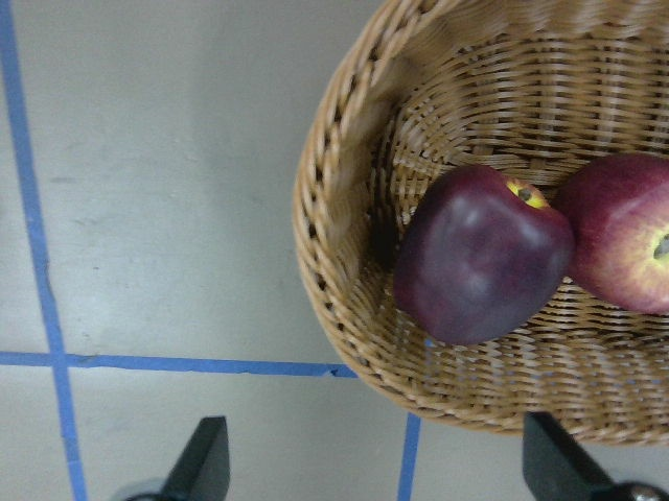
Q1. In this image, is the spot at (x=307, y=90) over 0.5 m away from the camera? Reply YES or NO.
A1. NO.

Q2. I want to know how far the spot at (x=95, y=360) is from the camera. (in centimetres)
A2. The camera is 31.5 cm from the spot at (x=95, y=360).

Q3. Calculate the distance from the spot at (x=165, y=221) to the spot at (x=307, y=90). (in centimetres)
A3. About 11.2 cm.

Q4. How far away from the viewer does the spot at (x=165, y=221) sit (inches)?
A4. The spot at (x=165, y=221) sits about 11.2 in away.

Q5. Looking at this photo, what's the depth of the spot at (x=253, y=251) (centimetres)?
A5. 29.2 cm from the camera.

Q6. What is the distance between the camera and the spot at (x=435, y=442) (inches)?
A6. Roughly 13.5 in from the viewpoint.

